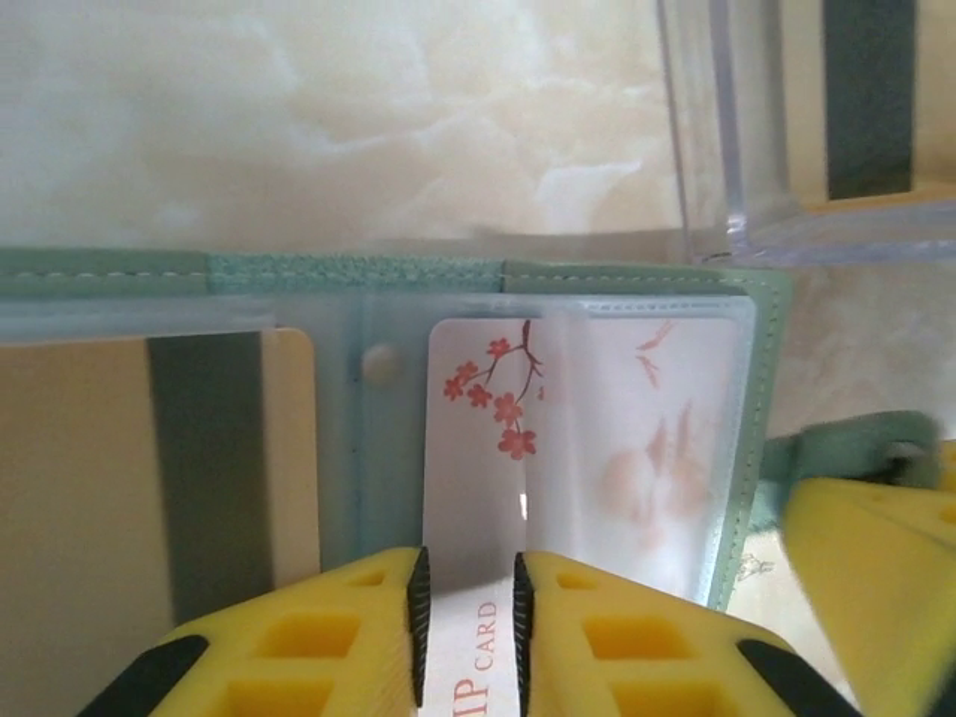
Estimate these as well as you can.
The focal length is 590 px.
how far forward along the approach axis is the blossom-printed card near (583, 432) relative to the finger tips 1.2 centimetres.
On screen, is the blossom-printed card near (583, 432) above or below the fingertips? Above.
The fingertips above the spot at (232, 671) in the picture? Yes.
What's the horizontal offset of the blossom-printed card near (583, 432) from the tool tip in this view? Right by 1.8 centimetres.
